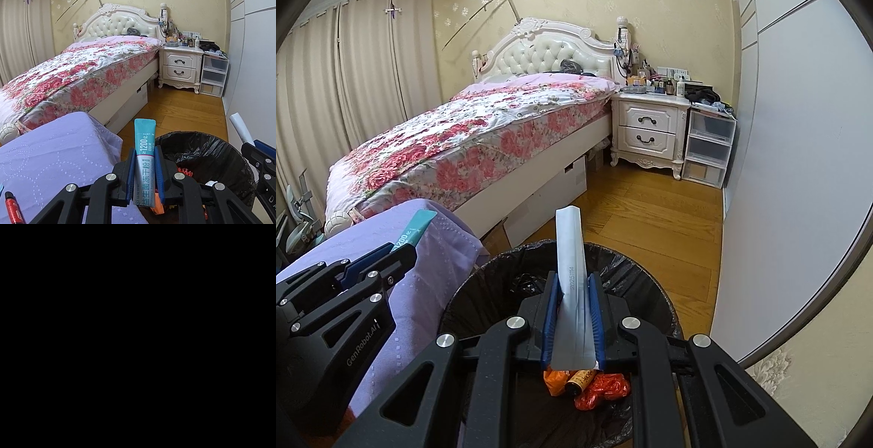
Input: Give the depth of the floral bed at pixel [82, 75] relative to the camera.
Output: 620 mm.
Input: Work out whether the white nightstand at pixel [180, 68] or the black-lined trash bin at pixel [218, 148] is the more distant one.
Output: The white nightstand.
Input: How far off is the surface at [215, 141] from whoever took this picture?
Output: 274 mm.
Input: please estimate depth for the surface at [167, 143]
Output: 303 mm.
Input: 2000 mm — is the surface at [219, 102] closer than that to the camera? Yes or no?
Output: Yes.
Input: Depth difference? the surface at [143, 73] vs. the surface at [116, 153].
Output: 935 mm.
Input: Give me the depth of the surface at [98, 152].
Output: 191 mm.
